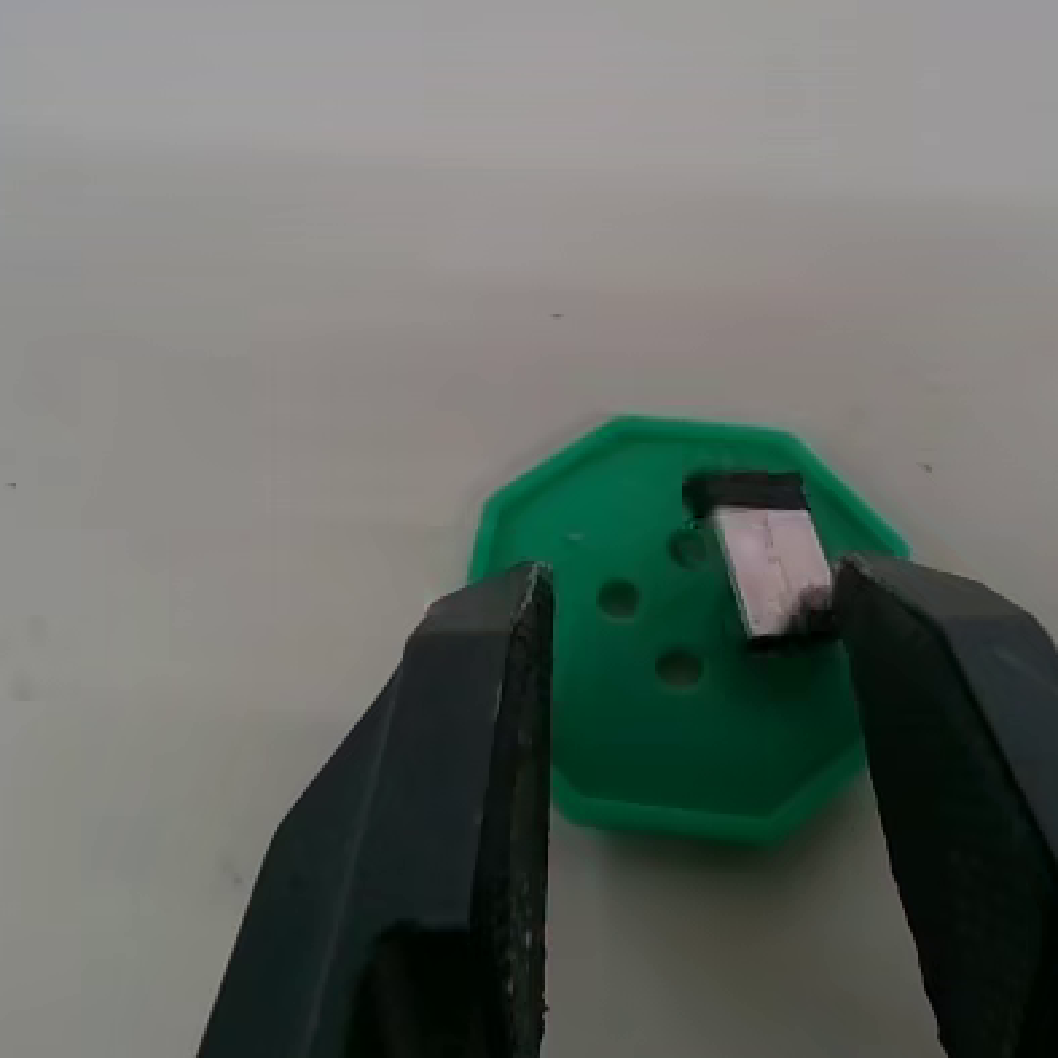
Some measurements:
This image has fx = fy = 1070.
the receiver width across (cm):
1.0
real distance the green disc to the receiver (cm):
1.2
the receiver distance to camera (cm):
10.5
